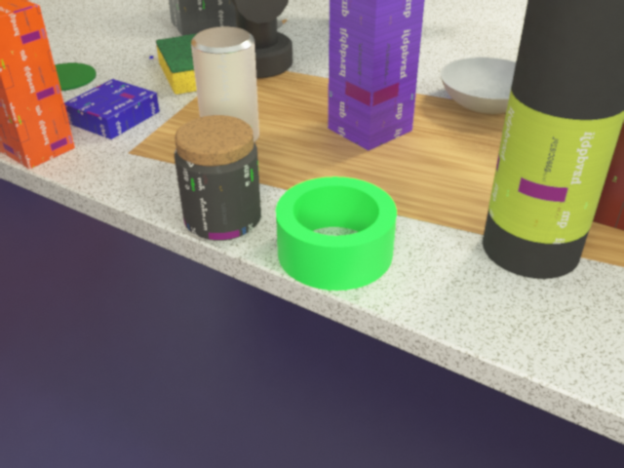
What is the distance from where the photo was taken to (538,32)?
0.48 metres

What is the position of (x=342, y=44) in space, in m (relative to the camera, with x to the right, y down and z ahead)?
(0.033, -0.203, 0.728)

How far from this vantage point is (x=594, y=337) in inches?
21.23

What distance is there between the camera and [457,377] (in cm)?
149.2

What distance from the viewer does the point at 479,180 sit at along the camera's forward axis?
0.72 m

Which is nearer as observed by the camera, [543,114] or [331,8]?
[543,114]

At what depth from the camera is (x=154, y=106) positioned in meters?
0.83

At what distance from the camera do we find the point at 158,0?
1177mm

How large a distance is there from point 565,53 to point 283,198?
26.2 centimetres

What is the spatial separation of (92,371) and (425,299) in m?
1.13

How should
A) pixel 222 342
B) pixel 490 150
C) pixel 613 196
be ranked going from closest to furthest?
pixel 613 196, pixel 490 150, pixel 222 342

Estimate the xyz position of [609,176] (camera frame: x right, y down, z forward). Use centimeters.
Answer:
(27.4, -5.3, 62.6)

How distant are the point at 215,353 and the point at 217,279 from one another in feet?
0.84

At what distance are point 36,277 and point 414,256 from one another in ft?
4.60

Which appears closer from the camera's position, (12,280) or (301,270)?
(301,270)

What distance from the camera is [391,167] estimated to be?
74.1 centimetres

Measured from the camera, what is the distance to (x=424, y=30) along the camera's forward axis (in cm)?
106.0
